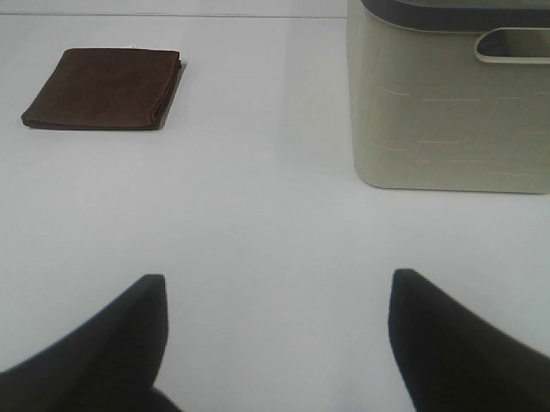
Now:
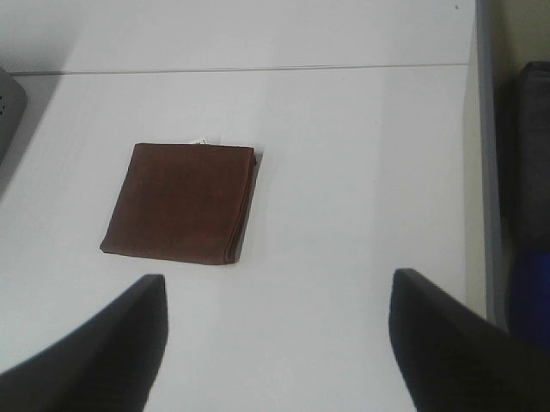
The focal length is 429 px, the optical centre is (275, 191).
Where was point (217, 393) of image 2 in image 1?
[138, 213]
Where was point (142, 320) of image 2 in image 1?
on the gripper
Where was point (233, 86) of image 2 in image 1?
[161, 23]
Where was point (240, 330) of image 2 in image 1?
[162, 170]
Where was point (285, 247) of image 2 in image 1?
[206, 118]
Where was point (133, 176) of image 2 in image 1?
[61, 70]
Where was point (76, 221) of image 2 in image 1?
out of view
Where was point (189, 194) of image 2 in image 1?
[117, 81]
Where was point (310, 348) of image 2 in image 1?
[227, 177]
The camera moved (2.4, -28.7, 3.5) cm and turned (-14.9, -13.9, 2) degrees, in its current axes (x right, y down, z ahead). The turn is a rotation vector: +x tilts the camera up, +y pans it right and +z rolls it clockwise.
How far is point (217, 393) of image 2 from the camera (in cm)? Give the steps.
Match in image 1: (138, 213)
Lens distortion: small
Without the rotation = (138, 213) rotated by (14.9, 13.9, -2) degrees = (244, 104)
Shift in y = 104 - 393 = -289 px
Pixels from centre = 104 - 191 = -87 px
Depth = (focal length * move down - pixels from centre * move ahead) / shift = (429 * (-28.7) - (-87) * 3.5) / (-289) = (-12312.3 - (-304.5)) / (-289) = -12007.8 / (-289) = 41.5 cm
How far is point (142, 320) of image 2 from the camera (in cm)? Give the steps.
Match in image 1: it moves with the camera, so can't triangulate
Estimated depth ~ 9.8 cm
